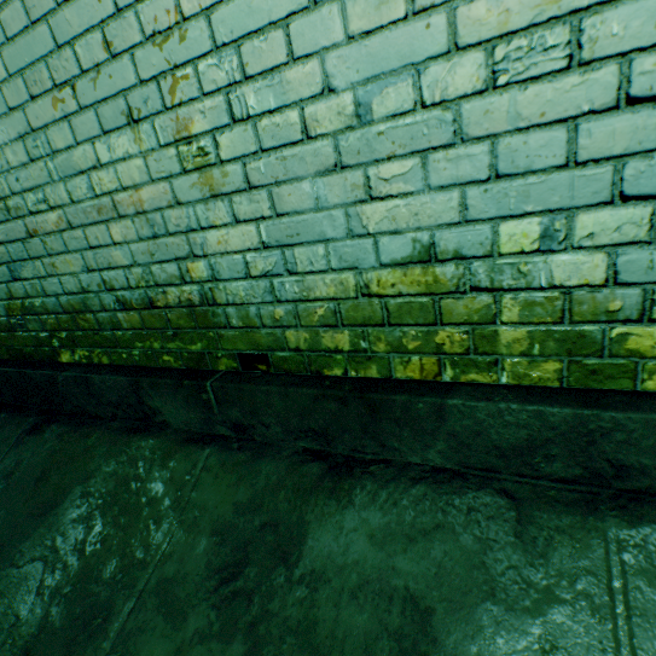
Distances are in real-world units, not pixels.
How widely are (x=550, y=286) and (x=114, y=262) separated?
1580mm

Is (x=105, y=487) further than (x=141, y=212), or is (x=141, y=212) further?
(x=105, y=487)

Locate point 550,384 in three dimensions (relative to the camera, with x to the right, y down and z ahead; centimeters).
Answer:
(60, 15, 105)

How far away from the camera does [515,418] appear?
1.01 meters

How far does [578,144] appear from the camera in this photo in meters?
0.83

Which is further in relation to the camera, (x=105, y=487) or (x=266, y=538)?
(x=105, y=487)

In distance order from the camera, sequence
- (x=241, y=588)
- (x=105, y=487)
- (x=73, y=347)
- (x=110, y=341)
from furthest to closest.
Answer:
(x=73, y=347) > (x=110, y=341) > (x=105, y=487) > (x=241, y=588)

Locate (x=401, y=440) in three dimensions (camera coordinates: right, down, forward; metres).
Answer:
(0.23, 0.35, 1.19)

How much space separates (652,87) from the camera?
0.76 m

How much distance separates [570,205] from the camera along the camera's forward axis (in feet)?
2.89

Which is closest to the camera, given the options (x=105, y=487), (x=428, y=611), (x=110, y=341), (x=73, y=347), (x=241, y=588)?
(x=428, y=611)

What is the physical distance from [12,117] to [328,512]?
1.89m

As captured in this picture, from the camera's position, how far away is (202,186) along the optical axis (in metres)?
1.27

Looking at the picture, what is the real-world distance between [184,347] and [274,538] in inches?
33.2

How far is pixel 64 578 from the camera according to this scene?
1316mm

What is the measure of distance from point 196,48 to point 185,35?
0.15ft

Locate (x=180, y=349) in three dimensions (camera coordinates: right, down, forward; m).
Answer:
(-0.63, 0.09, 1.63)

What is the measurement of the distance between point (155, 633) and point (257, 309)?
3.30 feet

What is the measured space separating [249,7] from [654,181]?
3.41 ft

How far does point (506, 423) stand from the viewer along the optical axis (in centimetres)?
103

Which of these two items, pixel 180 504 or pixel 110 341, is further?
pixel 110 341

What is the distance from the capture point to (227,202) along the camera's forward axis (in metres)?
1.25

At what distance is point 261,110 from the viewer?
43.0 inches
